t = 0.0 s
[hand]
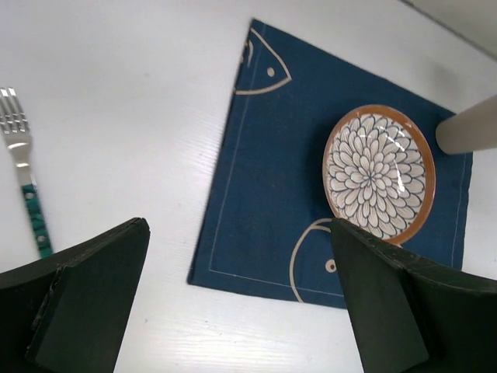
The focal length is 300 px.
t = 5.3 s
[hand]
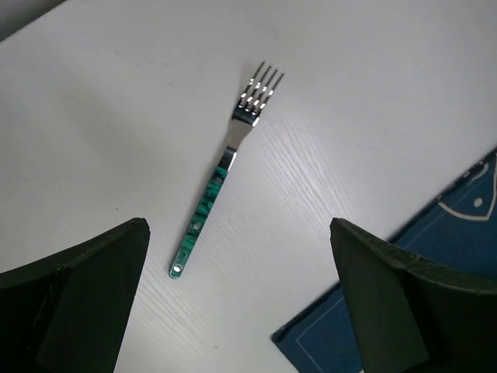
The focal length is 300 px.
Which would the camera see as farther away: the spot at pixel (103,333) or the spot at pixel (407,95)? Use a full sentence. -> Between the spot at pixel (103,333) and the spot at pixel (407,95), the one lying at greater depth is the spot at pixel (407,95).
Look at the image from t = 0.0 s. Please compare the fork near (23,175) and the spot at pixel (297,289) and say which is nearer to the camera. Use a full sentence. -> Checking the fork near (23,175) against the spot at pixel (297,289), the one with less depth is the fork near (23,175).
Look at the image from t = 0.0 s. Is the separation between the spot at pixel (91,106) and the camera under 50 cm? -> Yes
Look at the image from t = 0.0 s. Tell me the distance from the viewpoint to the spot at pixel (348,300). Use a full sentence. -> From where the picture was taken, the spot at pixel (348,300) is about 12.5 cm away.
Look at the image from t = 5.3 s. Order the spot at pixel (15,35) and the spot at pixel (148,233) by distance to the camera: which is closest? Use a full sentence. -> From the camera's viewpoint, the closer of the spot at pixel (15,35) and the spot at pixel (148,233) is the spot at pixel (148,233).
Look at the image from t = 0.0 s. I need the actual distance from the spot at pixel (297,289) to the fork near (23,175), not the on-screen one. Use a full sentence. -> Between the spot at pixel (297,289) and the fork near (23,175), the distance is 35.2 cm.
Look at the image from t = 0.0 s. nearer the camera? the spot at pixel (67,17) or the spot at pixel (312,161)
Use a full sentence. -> For the spot at pixel (67,17) versus the spot at pixel (312,161), closer to the camera is the spot at pixel (67,17).
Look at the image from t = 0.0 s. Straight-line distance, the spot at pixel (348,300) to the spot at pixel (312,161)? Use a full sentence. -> Between the spot at pixel (348,300) and the spot at pixel (312,161), the distance is 32.7 cm.
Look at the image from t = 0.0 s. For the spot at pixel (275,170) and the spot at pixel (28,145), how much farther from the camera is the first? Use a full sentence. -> Along the viewing axis, the spot at pixel (275,170) lies beyond the spot at pixel (28,145) by 9.7 cm.
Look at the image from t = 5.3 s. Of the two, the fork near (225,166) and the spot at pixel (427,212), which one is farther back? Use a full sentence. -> Between the fork near (225,166) and the spot at pixel (427,212), the object deeper in the scene is the spot at pixel (427,212).
